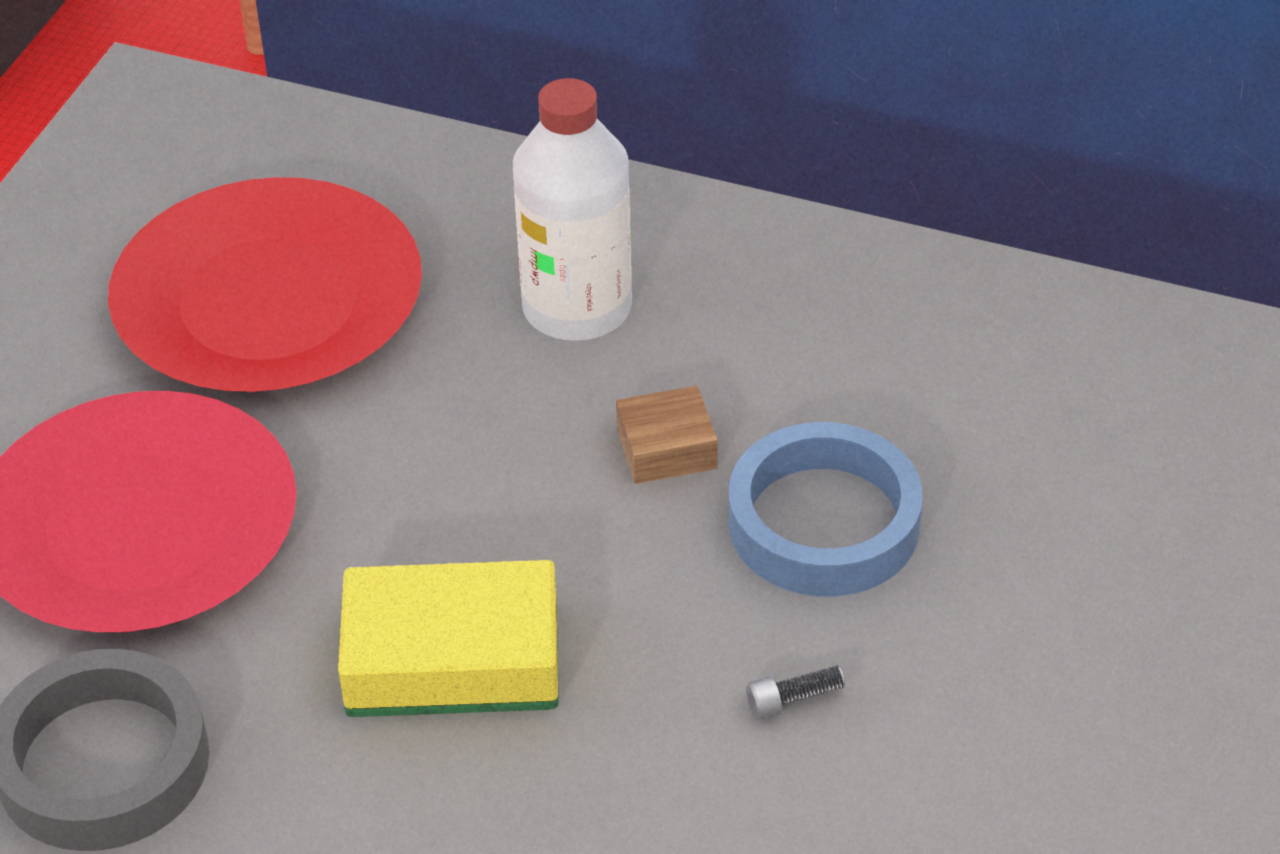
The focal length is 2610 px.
What's the distance to pixel (57, 72) from the camera position?

About 259 centimetres.

How far are the bolt at (790, 690) and the plate at (140, 510) from each other?

Best guess: 35 centimetres.

How far is the plate at (140, 510) from me, looking through this camera?

134 centimetres from the camera.

Give me the range from the camera to pixel (134, 720).

I'd estimate 125 centimetres.

Tell me how far it is between pixel (199, 478) and pixel (309, 289).

approx 15 centimetres

